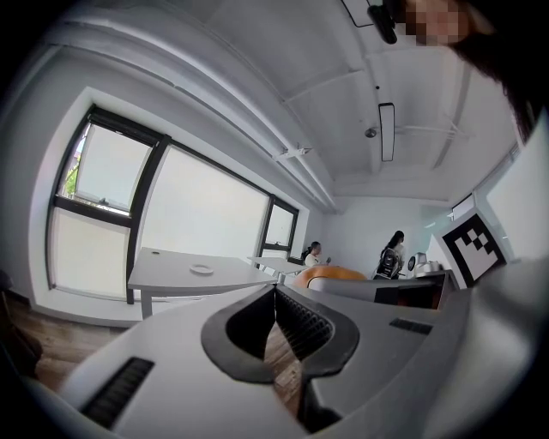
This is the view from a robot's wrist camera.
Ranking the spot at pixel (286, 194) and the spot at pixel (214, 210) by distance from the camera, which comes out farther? The spot at pixel (286, 194)
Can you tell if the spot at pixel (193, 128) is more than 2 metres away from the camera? No
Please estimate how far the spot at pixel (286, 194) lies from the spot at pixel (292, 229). 0.99 metres
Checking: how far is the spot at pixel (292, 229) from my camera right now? 2.76 metres
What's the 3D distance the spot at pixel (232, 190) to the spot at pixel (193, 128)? 0.89 metres
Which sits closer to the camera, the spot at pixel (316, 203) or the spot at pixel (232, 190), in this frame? The spot at pixel (232, 190)
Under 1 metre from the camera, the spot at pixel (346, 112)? No
